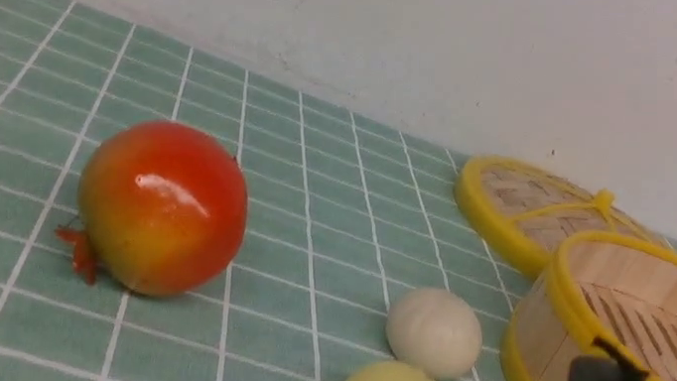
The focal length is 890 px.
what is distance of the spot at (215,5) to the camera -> The spot at (215,5) sits about 75.2 centimetres away.
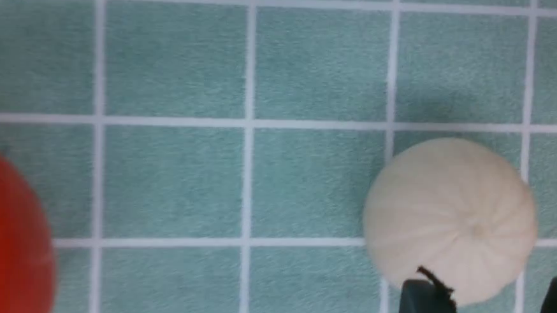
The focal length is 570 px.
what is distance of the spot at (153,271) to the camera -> The spot at (153,271) sits about 18.8 centimetres away.
